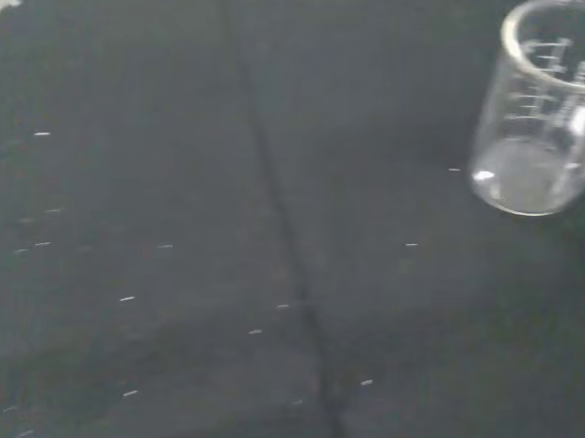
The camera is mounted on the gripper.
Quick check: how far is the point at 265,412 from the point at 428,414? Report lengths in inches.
around 3.0 in
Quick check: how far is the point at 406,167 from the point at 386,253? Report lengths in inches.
around 2.6 in
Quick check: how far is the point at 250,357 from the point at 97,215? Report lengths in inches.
around 5.0 in
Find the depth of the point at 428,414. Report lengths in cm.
around 28.5 cm
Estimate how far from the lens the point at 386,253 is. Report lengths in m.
around 0.338 m
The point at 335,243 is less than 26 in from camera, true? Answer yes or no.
yes
